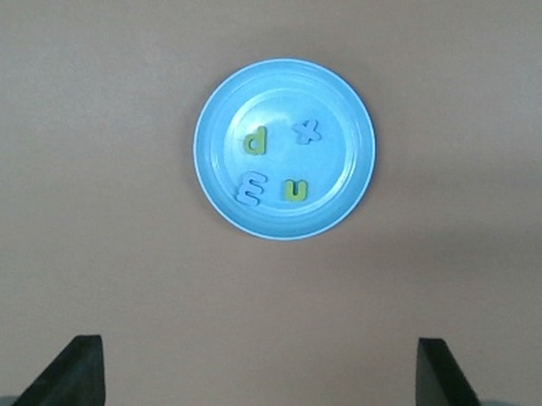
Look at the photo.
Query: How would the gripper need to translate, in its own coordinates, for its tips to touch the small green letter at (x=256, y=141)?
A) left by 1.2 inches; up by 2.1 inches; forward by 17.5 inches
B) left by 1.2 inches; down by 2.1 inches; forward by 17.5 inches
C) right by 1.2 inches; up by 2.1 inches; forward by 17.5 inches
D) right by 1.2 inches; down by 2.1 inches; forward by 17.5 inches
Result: A
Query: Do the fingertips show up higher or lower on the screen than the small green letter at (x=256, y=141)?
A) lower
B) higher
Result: A
